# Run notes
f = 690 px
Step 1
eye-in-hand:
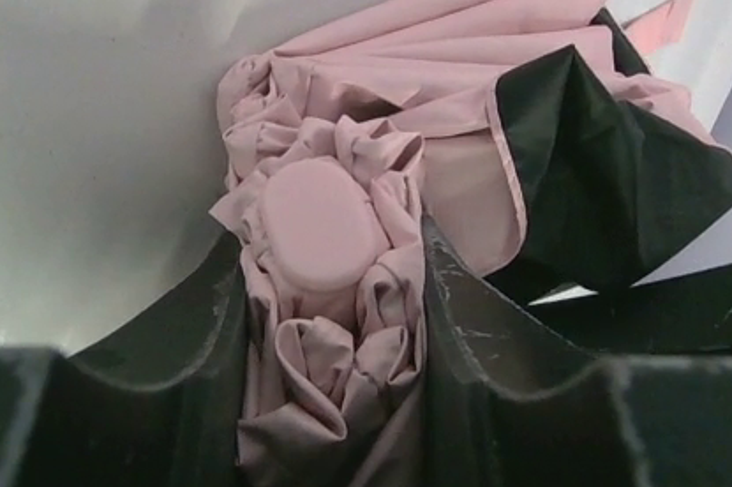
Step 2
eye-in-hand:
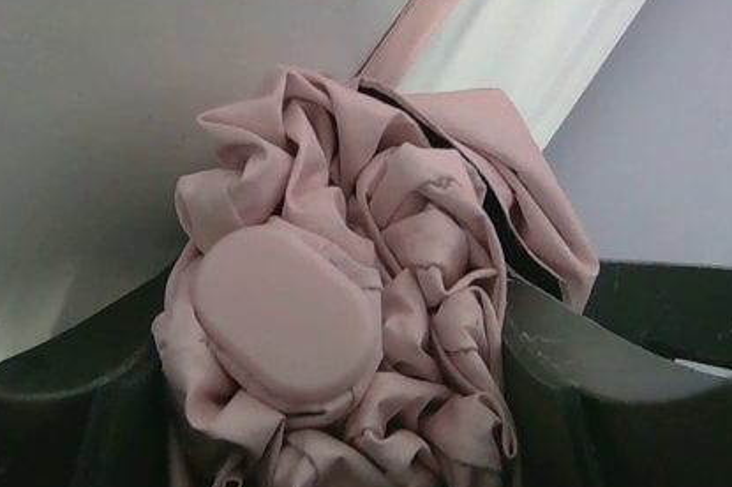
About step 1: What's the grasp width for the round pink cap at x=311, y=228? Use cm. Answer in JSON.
{"estimate_cm": 1.9}
